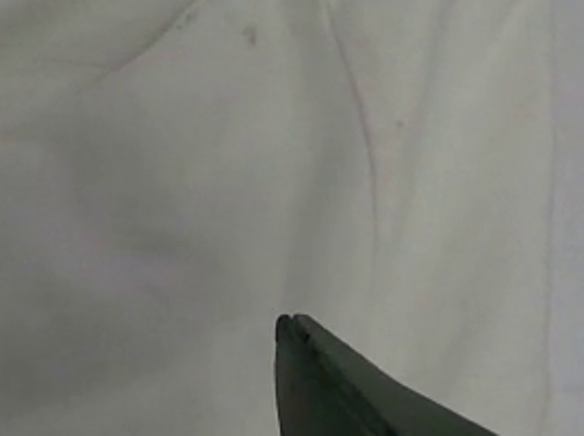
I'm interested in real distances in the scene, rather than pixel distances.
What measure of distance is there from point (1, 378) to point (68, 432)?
0.021 m

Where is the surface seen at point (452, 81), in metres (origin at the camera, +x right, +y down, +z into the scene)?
(0.043, -0.037, 0.246)

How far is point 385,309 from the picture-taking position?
0.238 m

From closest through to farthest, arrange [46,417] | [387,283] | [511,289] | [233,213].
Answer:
[46,417]
[233,213]
[387,283]
[511,289]

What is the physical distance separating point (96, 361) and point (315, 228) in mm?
67

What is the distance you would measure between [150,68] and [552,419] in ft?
0.519

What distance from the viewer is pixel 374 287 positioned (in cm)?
23.6

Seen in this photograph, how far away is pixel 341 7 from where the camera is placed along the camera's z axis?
229mm

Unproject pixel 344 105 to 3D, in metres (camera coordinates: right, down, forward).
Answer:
(0.013, -0.029, 0.230)

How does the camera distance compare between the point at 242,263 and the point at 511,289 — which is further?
the point at 511,289

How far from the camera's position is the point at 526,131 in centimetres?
25.9

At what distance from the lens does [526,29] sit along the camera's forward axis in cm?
25.8

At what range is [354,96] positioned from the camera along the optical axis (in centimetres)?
23.1

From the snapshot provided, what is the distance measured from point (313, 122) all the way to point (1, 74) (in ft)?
0.267

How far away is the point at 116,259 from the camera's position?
0.201 metres

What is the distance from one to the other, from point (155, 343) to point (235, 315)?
22 mm

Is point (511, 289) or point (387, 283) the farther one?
point (511, 289)

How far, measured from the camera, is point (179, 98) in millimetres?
207

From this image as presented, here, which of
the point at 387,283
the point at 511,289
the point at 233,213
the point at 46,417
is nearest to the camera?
the point at 46,417

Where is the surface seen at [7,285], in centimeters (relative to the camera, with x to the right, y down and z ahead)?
(-6.5, 1.6, 18.9)

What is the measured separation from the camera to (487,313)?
0.254 m

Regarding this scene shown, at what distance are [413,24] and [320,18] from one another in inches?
1.13

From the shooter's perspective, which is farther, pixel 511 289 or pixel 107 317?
pixel 511 289
